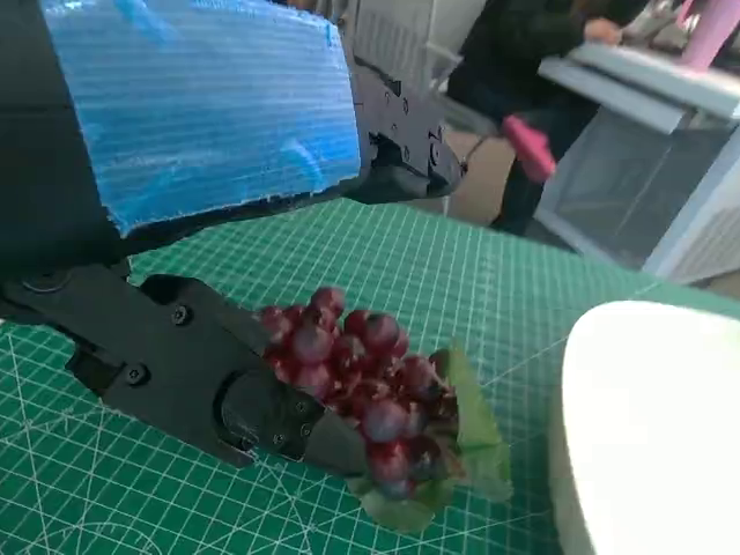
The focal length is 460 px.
Q1. Who's farther from the camera here, the spot at pixel column 685, row 161 or the spot at pixel column 431, row 453?
A1. spot at pixel column 685, row 161

Q2. camera to the spot at pixel column 458, row 276 distance pls
I need it in inches. Digits only.
A2. 14.0

Q3. Is the spot at pixel column 346, row 411 in excess of 19 inches from the lens? (yes/no)
A3. no

Q4. Compute the depth of the spot at pixel column 567, row 131 in camera coordinates. I need it in inches. Digits only.
A4. 63.4

Q5. Need depth of the spot at pixel column 246, row 113 from the camera. I need it in inches. Digits only.
A5. 2.5

Q6. camera to the spot at pixel column 611, row 508 distance pls
I need it in inches. Digits only.
A6. 8.6

